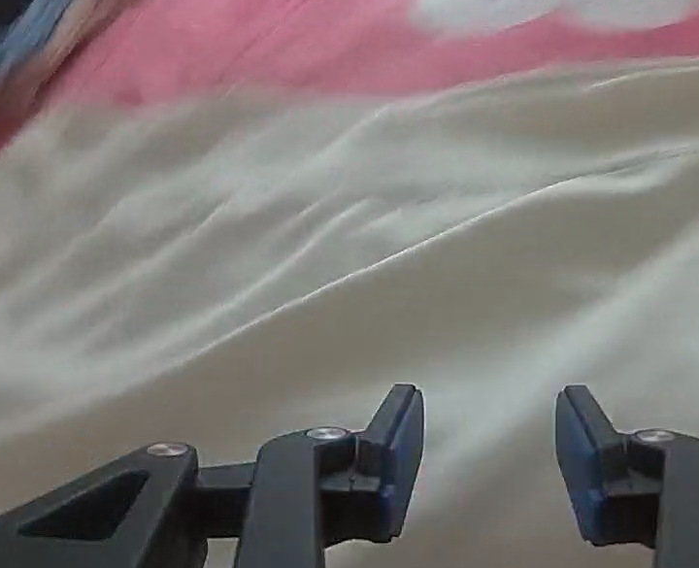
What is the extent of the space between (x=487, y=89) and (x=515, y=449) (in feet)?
0.651

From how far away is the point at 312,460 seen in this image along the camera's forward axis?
0.090 meters

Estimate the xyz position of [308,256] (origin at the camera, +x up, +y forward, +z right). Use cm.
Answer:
(1.1, 30.6, -1.7)

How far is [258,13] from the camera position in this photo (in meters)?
0.523

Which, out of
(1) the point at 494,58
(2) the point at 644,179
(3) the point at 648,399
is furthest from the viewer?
(1) the point at 494,58

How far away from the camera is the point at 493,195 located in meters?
0.273

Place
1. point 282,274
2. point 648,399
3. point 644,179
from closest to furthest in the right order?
point 648,399
point 644,179
point 282,274

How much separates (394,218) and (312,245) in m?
0.043

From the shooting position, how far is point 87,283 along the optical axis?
1.176 ft

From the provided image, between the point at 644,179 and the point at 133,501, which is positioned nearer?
the point at 133,501

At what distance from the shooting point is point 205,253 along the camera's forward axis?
1.128 ft

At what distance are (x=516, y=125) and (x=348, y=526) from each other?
241 millimetres

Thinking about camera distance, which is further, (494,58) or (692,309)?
(494,58)

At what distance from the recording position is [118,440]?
277 mm

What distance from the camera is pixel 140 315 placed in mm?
325

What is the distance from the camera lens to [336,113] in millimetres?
382

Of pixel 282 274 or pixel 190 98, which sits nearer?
pixel 282 274

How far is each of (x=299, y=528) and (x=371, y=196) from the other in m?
0.240

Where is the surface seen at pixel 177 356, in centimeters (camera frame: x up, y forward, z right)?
(-3.0, 29.3, -7.1)

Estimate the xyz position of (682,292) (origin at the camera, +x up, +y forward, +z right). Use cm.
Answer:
(-0.4, 21.6, 10.6)

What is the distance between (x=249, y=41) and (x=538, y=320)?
357 millimetres

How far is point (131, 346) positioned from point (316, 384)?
0.111 metres

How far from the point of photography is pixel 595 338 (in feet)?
0.671
